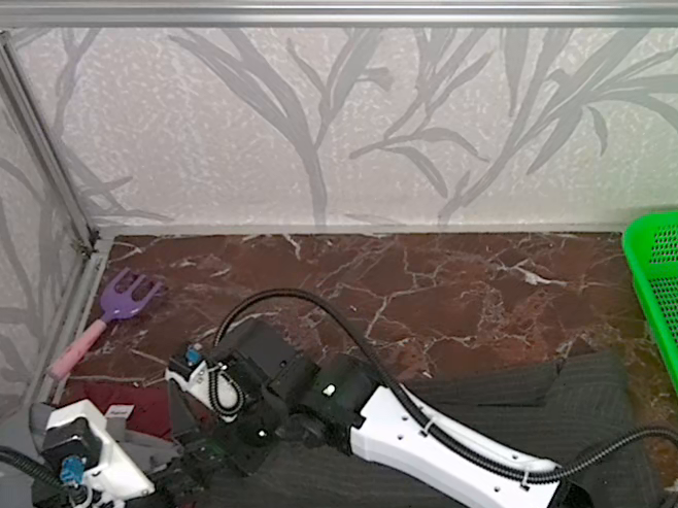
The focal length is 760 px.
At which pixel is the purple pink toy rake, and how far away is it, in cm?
(121, 302), 114.7 cm
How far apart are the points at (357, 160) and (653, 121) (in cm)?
45.6
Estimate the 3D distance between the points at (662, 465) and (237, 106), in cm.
77.4
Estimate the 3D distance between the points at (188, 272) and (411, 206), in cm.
37.6
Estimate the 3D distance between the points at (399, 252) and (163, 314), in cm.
37.6
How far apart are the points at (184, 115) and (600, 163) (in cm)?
64.1
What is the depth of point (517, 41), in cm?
103.5
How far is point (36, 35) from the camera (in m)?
1.016
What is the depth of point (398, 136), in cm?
115.6
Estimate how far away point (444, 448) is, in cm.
64.7
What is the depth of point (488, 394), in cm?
102.9
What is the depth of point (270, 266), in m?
1.212
